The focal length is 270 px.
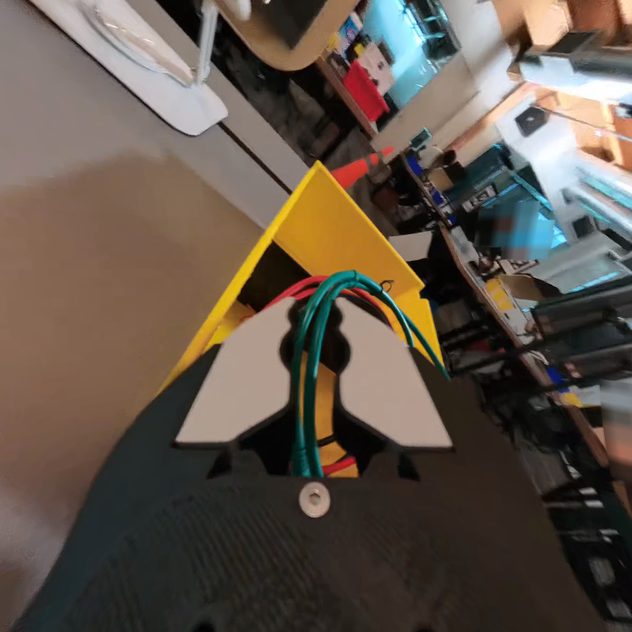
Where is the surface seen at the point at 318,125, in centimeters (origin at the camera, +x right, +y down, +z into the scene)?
(3.1, -239.1, 332.9)

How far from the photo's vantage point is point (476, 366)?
3.087 feet

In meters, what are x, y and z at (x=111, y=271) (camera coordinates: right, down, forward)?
(-0.143, -0.031, 0.185)

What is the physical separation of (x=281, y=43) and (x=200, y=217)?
7.00 inches

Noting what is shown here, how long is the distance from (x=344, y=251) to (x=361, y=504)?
12.63 inches

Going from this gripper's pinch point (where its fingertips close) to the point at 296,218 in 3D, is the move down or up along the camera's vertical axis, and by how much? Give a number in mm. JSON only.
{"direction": "up", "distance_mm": 112}

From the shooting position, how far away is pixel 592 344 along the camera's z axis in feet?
2.98

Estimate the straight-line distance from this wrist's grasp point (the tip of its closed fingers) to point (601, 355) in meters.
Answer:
1.28

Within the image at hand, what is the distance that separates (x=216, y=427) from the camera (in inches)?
2.65

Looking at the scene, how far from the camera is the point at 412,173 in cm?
361.7

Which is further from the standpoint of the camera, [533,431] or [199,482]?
[533,431]

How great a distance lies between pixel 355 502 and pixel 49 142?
0.988ft

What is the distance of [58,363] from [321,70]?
160.9cm

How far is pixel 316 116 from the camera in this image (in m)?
4.17

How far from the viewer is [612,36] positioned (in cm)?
325.6

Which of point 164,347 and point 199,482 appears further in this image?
point 164,347

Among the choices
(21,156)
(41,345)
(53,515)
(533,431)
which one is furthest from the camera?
(533,431)

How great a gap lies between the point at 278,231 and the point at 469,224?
2.84 meters

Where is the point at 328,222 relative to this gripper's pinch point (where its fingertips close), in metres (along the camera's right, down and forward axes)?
(0.015, -0.108, 0.179)

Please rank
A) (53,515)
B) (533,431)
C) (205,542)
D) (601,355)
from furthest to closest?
(533,431)
(601,355)
(53,515)
(205,542)

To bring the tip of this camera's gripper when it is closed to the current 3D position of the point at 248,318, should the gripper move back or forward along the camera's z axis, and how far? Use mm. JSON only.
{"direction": "forward", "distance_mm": 104}

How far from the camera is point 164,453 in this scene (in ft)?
0.20

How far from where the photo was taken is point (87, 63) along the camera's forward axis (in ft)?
0.86

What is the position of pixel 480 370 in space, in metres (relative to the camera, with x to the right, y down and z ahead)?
(1.643, 0.549, 2.655)

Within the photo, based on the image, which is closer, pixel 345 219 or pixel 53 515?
pixel 53 515

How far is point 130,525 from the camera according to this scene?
0.162ft

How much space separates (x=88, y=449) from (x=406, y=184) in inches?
186.20
